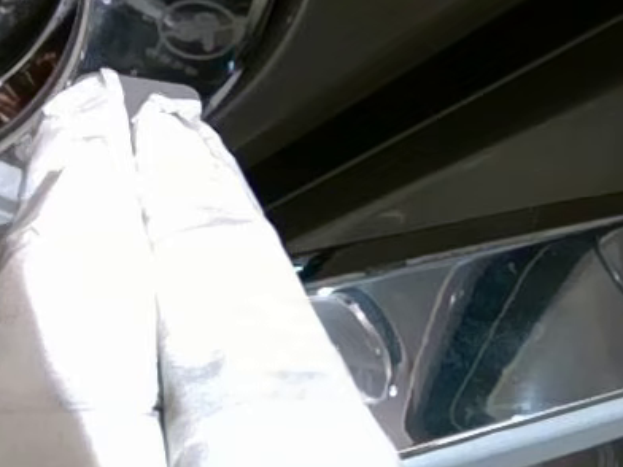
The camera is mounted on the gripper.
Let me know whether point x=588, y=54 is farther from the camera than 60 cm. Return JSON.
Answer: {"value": false}
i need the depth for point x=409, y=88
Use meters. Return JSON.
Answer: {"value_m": 0.529}
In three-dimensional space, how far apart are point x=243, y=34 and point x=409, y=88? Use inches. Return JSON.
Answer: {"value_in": 6.0}
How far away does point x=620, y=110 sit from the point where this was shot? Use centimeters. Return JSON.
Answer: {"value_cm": 45.4}
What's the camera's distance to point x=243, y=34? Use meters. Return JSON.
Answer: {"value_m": 0.392}
